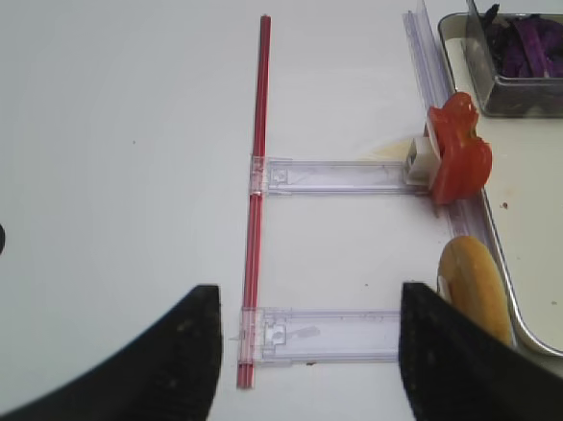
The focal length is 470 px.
The approach-axis offset between the TCP and the red strip at <254, 235> is 0.240 m.
With respect to the gripper tips, the lateral displacement of the red strip at <254, 235> is 0.042 m to the left.
